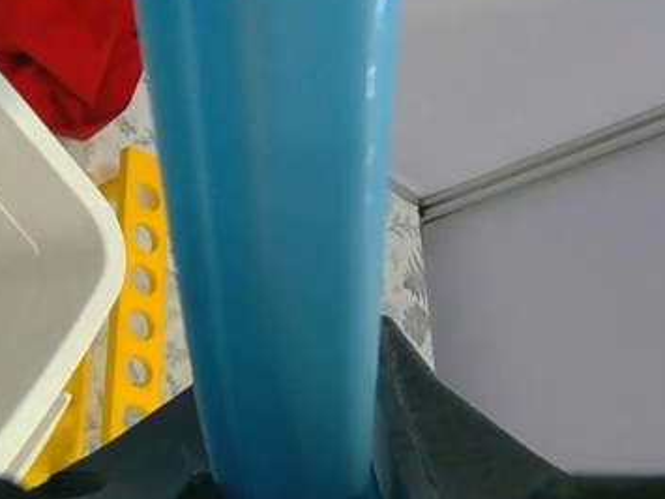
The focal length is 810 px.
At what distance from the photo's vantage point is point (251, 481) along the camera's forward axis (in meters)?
0.075

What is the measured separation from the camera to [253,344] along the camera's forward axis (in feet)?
0.242

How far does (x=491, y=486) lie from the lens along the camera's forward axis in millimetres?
73

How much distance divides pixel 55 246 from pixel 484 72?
60.9cm

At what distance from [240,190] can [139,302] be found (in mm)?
486

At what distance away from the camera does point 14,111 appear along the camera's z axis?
15.34 inches

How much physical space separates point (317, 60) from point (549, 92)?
3.081ft

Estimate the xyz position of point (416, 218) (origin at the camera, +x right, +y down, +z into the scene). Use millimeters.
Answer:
(117, -43, 1117)

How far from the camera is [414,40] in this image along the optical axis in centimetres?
84.6

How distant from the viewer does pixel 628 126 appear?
3.304 feet

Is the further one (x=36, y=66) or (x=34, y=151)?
(x=36, y=66)

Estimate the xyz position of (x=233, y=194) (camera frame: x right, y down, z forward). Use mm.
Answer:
(-8, -5, 66)

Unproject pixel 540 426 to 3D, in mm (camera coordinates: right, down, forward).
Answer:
(252, 214, 981)

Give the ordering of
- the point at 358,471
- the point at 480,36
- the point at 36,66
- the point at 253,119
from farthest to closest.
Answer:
the point at 480,36, the point at 36,66, the point at 358,471, the point at 253,119

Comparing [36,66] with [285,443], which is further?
[36,66]

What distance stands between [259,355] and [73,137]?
2.001 ft

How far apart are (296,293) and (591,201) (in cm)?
101.8

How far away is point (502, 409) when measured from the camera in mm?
1016

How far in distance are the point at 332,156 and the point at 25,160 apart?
1.226ft

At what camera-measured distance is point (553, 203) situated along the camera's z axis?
41.77 inches

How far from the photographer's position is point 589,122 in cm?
101.3

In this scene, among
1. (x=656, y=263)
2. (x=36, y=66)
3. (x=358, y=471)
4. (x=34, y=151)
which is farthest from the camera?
(x=656, y=263)

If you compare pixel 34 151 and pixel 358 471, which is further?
pixel 34 151
